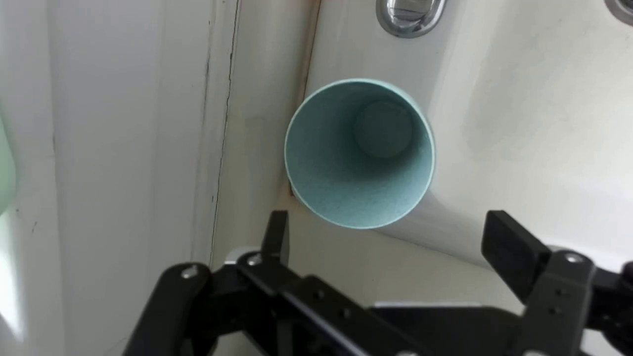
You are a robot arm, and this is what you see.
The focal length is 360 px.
Looking through the camera, the spot at pixel (308, 189) is about 240 mm away.
Measured point to point, the spot at pixel (434, 202) and the spot at pixel (498, 310) are 270 mm apart.
The actual distance between the spot at pixel (587, 341) and the spot at pixel (286, 202) is close to 327 mm.
Measured point to point, the spot at pixel (257, 155) and the spot at pixel (308, 189) are 118 mm apart.
